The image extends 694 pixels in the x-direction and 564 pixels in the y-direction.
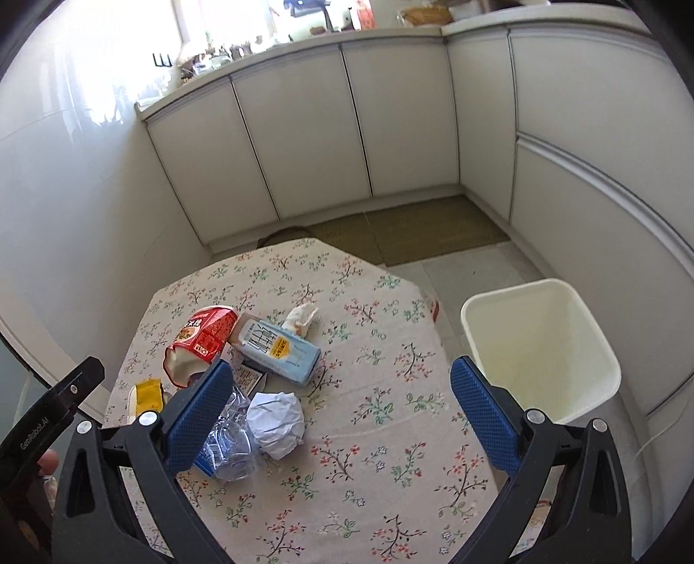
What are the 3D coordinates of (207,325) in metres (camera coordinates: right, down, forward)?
(-0.175, 0.049, 0.314)

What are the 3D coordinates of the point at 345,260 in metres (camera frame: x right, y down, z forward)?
(0.008, -0.051, 0.515)

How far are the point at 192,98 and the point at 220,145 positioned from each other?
0.24 m

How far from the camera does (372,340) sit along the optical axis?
0.36 metres

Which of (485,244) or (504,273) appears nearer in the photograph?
(504,273)

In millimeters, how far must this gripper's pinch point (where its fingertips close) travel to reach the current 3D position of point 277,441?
171

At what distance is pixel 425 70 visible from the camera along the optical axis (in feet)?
2.37

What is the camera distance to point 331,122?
85.6 cm

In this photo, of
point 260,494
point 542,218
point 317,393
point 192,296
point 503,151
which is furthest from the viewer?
point 503,151

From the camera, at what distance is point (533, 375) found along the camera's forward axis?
0.45m

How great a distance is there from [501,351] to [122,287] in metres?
1.00

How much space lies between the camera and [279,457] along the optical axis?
9.04 inches

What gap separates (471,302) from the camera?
14.38 inches

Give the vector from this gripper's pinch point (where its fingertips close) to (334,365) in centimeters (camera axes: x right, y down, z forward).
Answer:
(-1.1, 6.8, 21.8)

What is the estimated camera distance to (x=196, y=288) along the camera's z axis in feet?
1.75

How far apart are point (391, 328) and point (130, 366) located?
0.53 m

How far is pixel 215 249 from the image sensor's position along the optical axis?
1.20m

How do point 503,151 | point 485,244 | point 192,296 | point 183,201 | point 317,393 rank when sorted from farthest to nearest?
point 183,201 > point 485,244 > point 503,151 > point 192,296 > point 317,393

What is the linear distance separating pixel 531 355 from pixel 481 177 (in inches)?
27.90

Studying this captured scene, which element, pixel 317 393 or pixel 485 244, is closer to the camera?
pixel 317 393

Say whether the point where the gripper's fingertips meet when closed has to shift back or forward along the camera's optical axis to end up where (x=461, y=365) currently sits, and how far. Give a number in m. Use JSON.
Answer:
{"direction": "back", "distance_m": 0.033}

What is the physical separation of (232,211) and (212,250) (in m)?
0.26

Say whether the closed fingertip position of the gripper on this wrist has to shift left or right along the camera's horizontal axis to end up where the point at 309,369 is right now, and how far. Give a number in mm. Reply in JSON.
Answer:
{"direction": "left", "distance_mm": 40}

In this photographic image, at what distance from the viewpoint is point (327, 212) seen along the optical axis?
3.746ft

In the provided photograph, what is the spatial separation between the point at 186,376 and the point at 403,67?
1107 millimetres

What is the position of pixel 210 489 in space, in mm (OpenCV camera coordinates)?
(-166, 256, 235)
